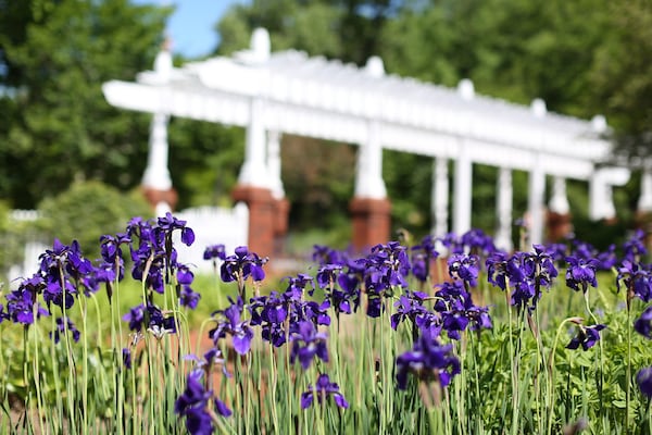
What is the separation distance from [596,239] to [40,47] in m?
15.3

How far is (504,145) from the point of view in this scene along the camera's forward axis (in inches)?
606

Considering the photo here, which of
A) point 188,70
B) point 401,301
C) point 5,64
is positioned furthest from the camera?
point 5,64

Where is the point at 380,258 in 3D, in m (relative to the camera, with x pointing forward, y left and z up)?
(2.54, -0.20, -0.15)

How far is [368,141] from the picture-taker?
500 inches

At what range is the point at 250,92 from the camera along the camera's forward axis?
11.0 meters

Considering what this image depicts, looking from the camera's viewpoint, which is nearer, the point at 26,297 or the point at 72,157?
the point at 26,297

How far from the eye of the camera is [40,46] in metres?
19.4

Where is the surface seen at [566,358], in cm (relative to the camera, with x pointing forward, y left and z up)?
(313, -107, -63)

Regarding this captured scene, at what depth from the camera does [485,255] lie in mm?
4688

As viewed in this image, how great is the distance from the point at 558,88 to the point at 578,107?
11.0 feet

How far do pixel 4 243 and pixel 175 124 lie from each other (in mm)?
12241

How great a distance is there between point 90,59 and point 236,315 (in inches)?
791

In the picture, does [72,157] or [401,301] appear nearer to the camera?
[401,301]

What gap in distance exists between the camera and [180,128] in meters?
22.7

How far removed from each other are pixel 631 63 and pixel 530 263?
1391cm

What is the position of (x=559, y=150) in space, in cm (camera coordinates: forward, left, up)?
(1709, -567, 163)

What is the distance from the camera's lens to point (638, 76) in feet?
47.4

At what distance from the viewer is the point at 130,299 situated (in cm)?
750

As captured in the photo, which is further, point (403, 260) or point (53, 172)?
point (53, 172)

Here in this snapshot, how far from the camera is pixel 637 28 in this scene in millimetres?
14258

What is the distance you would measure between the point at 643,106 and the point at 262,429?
13831 mm

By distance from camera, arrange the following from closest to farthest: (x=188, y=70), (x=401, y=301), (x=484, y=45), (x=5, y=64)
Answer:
(x=401, y=301)
(x=188, y=70)
(x=5, y=64)
(x=484, y=45)
